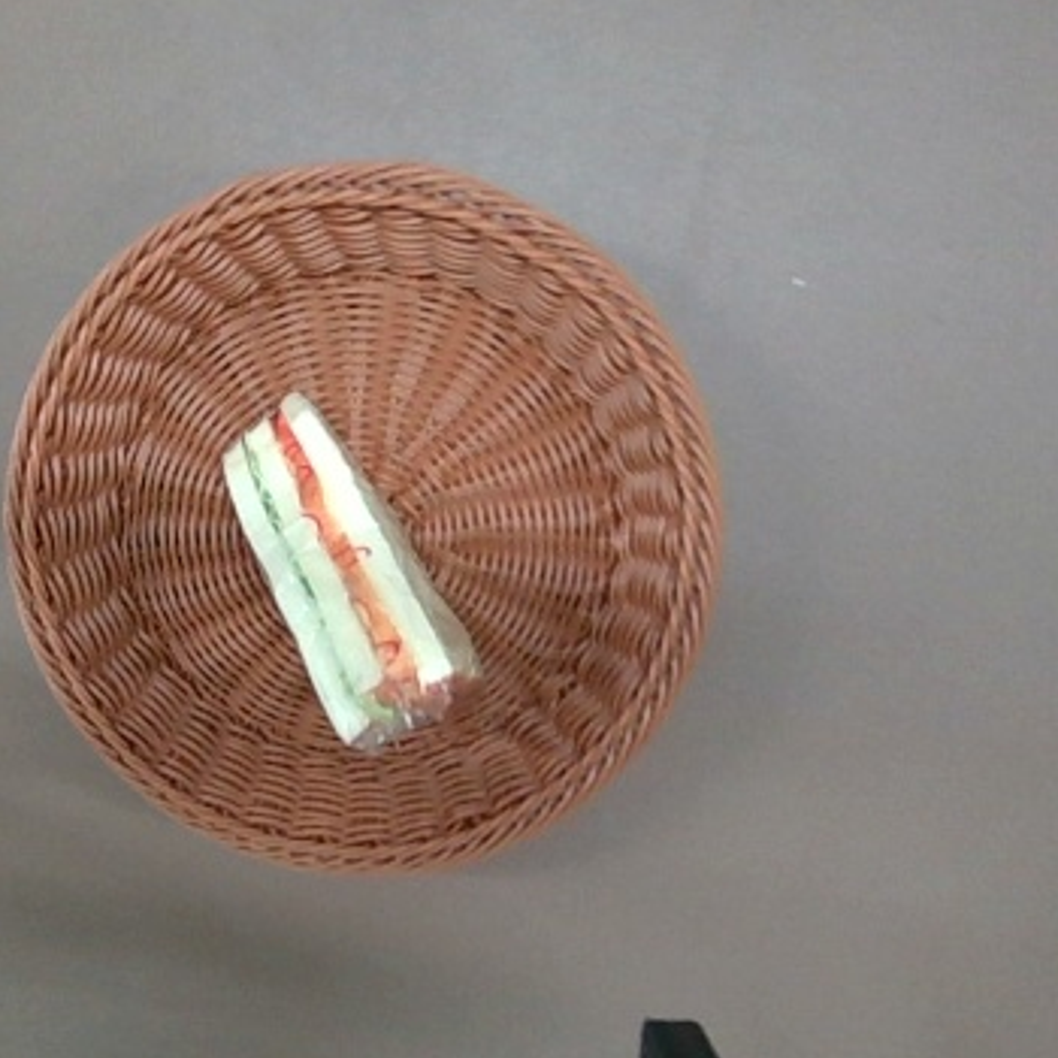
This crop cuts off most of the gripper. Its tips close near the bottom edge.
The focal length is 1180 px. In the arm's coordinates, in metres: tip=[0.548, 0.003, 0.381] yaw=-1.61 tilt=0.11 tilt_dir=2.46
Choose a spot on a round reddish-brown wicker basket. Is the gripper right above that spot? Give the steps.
Round reddish-brown wicker basket: pixel (500, 382)
Spot straight below the gripper: (403, 617)
Error right in the image ≈ 0.038 m
Error up in the image ≈ 0.082 m
Image right, in the arm's axes = (cos(yaw), sin(yaw)) = (cos(-1.61), sin(-1.61)) = (-0.039, -0.999)
Image up, in the arm's axes = (-sin(yaw), cos(yaw)) = (0.999, -0.039)
Move = error right × image right + error up × image up = 0.038 × (-0.039, -0.999) + 0.082 × (0.999, -0.039) = (0.080, -0.041) m
Target = tip + move = (0.548, 0.003) + (0.080, -0.041) = (0.628, -0.038) m
Length of the move = √(0.080² + (-0.041)²) = 0.090 m
Lined up (within 0.02 m)? 0.090 ≥ 0.02, so no
